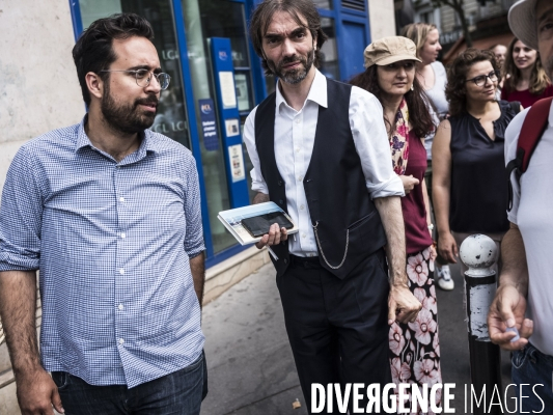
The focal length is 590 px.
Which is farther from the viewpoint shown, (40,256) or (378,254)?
(378,254)

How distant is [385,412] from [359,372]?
0.37 m

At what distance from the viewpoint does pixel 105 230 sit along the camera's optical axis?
201 cm

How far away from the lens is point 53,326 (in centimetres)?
204

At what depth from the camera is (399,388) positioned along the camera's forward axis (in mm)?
3015

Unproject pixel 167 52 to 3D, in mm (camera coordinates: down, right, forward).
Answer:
(-1381, -970, 5220)

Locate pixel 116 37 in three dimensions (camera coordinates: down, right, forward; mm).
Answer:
(-613, -577, 2117)

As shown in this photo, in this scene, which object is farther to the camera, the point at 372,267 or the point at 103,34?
the point at 372,267

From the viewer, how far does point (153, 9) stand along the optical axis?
5.11 metres

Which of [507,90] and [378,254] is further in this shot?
[507,90]

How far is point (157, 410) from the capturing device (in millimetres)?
2056

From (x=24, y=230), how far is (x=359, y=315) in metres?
1.37

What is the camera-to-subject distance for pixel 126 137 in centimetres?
214

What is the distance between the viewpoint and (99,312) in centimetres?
197

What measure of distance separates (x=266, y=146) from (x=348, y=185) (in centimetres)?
40

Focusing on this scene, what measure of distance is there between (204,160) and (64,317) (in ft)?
12.3

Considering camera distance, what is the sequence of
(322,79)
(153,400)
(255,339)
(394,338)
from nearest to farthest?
(153,400)
(322,79)
(394,338)
(255,339)

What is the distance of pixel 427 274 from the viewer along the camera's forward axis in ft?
10.3

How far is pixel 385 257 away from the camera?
8.65 ft

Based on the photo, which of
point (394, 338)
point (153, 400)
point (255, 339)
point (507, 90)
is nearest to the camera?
point (153, 400)

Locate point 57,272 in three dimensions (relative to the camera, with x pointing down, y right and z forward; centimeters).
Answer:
(22, -76, 203)

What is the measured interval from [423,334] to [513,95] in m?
3.04

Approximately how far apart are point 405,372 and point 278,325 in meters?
1.84
